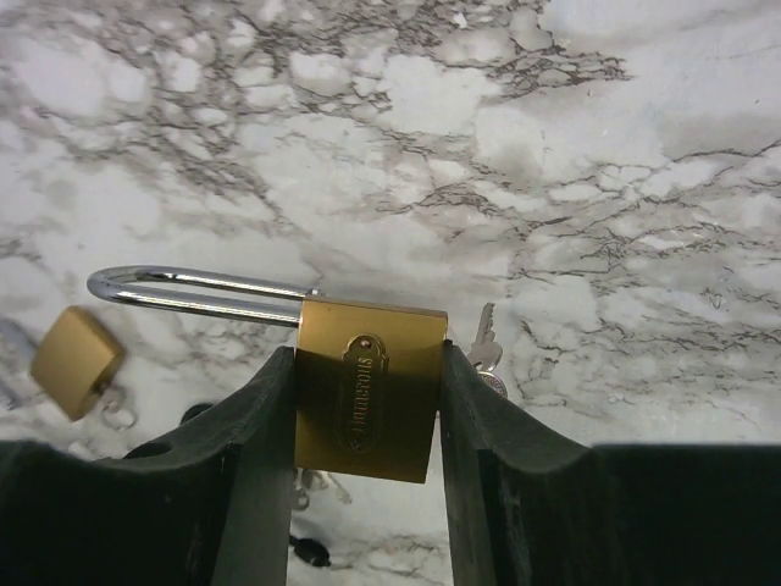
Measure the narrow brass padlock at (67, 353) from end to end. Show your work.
Actual size ≈ 5.2 cm
Edges: (47, 333), (102, 387)
Size in pixels = √((102 - 47)² + (387 - 333)²) = 77 px
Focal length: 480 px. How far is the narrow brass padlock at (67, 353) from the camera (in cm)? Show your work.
Distance from the camera = focal length · actual size / size in pixels = 480 · 5.2 / 77 = 32.4 cm
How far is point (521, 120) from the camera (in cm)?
25.0
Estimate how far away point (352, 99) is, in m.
0.272
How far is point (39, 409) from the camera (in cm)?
35.6
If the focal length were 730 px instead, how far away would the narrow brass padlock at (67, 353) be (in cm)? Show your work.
Distance from the camera = focal length · actual size / size in pixels = 730 · 5.2 / 77 = 49.3 cm
